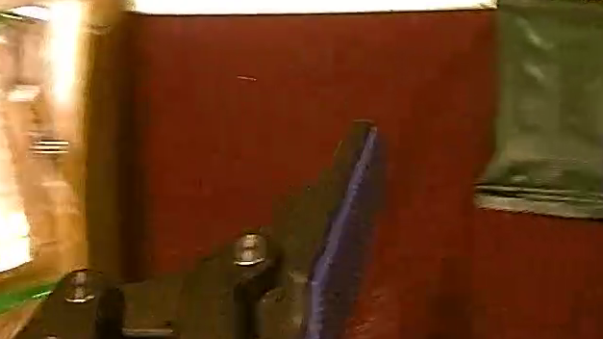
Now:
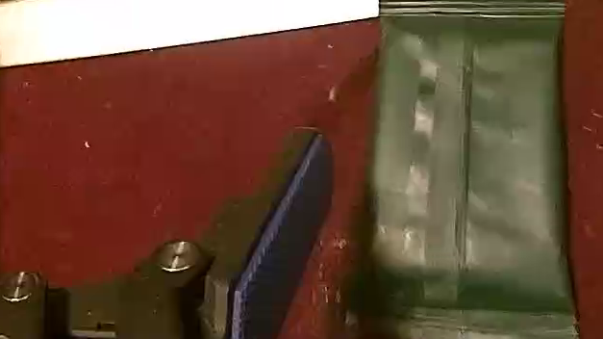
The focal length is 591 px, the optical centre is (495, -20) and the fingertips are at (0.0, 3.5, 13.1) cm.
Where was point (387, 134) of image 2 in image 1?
[506, 81]
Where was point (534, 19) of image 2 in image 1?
[600, 17]
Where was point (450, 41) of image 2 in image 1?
[546, 25]
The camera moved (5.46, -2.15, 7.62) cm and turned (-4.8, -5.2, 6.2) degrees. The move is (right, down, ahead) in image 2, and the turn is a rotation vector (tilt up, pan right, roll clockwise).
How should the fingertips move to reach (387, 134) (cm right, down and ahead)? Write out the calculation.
Match in image 1: (506, 81)
Lens distortion: small
Corrected for the turn = (506, 81) rotated by (4.8, 5.2, -6.2) degrees = (568, 27)
Parallax in x = 568 - 387 = 181 px
Pixels from centre = 568 - 495 = 73 px
Depth = (focal length * move right - pixels from centre * move ahead) / parallax = (591 * 5.46 - 73 * 7.62) / 181 = (3226.86 - 556.26) / 181 = 2670.6 / 181 = 14.8 cm
Right of the camera: about -2.8 cm
Down from the camera: about 4.0 cm
From the fingertips = (right, down, depth) - fingertips = (-2.8, 4.0, 14.8) - (0.0, 3.5, 13.1) = (-2.8, 0.5, 1.7) cm
Is that point where the fingertips would close? no
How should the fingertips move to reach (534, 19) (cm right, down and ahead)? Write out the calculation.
Match in image 1: (600, 17)
Lens distortion: small
Corrected for the turn = (600, 17) rotated by (4.8, 5.2, -6.2) degrees = (657, -47)
Parallax in x = 657 - 534 = 123 px
Pixels from centre = 657 - 495 = 162 px
Depth = (focal length * move right - pixels from centre * move ahead) / parallax = (591 * 5.46 - 162 * 7.62) / 123 = (3226.86 - 1234.44) / 123 = 1992.42 / 123 = 16.2 cm
Right of the camera = (x - centre x) * depth / focal length = (534 - 495) * 16.2 / 591 = 1.1 cm
Down from the camera = (y - centre y) * depth / focal length = (19 - (-20)) * 16.2 / 591 = 1.1 cm
From the fingertips = (right, down, depth) - fingertips = (1.1, 1.1, 16.2) - (0.0, 3.5, 13.1) = (1.1, -2.4, 3.1) cm
Is that point where the fingertips would close? no
